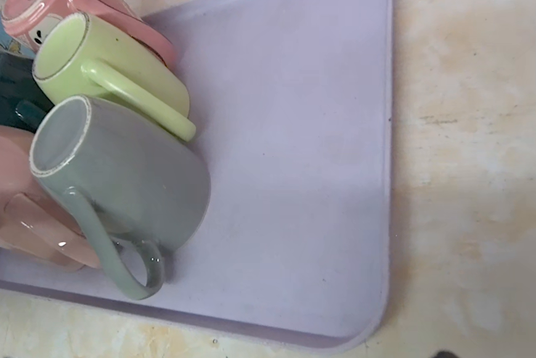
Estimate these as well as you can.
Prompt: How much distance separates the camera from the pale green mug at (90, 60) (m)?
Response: 0.285 metres, roughly.

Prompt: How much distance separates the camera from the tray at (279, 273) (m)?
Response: 0.248 metres, roughly.

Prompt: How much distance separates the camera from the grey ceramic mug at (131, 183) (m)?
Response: 0.252 metres, roughly.

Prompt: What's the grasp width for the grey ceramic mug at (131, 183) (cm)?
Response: About 7.9 centimetres, judging by the image.

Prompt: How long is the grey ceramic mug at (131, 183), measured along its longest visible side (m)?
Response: Approximately 0.118 metres.

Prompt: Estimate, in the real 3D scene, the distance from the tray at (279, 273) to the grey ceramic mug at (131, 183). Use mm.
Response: About 103 millimetres apart.

